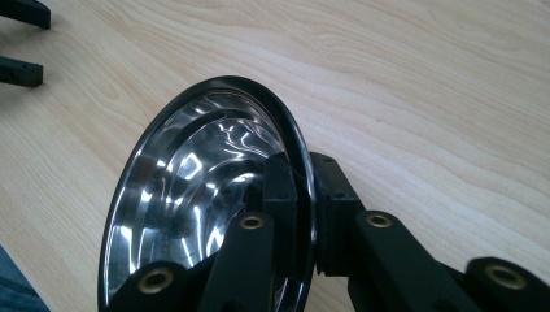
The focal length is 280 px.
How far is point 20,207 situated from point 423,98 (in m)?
0.31

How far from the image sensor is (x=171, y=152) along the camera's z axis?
0.17 meters

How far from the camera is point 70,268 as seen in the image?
0.18 meters

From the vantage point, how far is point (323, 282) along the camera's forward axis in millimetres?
171

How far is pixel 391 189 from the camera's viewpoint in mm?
189

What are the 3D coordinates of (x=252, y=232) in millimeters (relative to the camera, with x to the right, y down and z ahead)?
(-5, 18, 68)

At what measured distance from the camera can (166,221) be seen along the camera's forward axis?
0.16m

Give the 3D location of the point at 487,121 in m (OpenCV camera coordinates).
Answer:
(0.154, -0.025, 0.202)

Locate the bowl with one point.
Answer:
(188, 189)

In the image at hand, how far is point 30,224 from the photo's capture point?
19.7 cm

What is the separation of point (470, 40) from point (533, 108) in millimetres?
72

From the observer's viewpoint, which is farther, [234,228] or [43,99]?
[43,99]

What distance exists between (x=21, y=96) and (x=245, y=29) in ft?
0.67

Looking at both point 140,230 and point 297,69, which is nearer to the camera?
point 140,230

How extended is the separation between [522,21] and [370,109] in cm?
15.7

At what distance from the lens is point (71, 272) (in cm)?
18.3

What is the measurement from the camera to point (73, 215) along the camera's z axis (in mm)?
198

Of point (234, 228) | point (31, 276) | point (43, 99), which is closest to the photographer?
point (234, 228)
